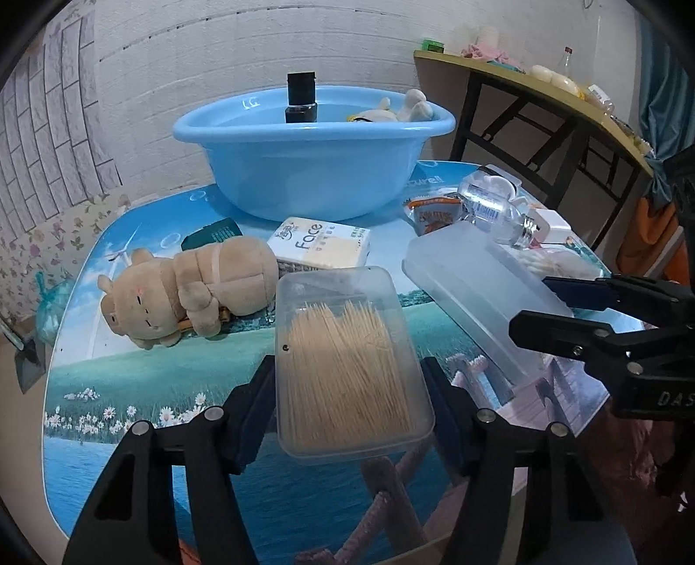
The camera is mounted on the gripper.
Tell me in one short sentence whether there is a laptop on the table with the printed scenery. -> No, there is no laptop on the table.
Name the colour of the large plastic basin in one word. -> Blue
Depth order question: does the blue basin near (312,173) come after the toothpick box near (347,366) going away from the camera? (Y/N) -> Y
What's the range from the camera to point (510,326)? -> 4.4 inches
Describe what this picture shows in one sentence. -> Black gripper jaws are positioned around a clear plastic container of toothpicks on a table printed with a water and flower scene, with a plush toy, a packet of tissues, a large basin and other small items nearby.
